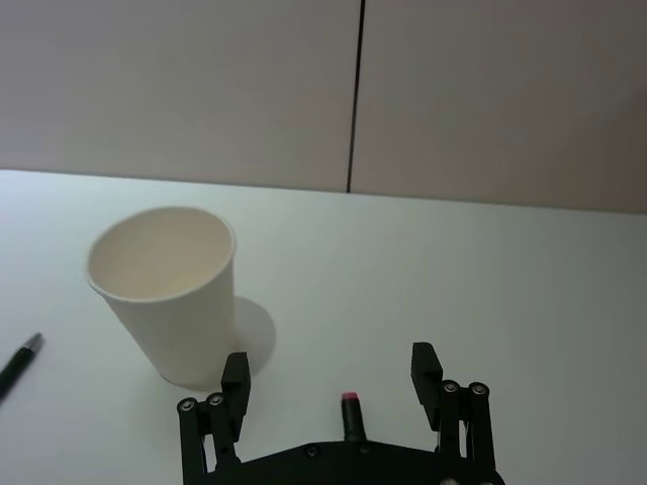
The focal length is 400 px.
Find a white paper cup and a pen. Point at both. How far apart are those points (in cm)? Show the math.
White paper cup: at (160, 267), depth ≈ 29.0 cm
Pen: at (25, 354), depth ≈ 30.9 cm
Offset across the image ≈ 13.3 cm
Depth offset = 30.9 − 29.0 = 1.9 cm
Total distance = √(offset across the image² + depth offset²) = √(13.3² + 1.9²) = 13.4 cm
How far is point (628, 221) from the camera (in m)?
0.450
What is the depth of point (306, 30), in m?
0.369
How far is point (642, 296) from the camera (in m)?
0.376
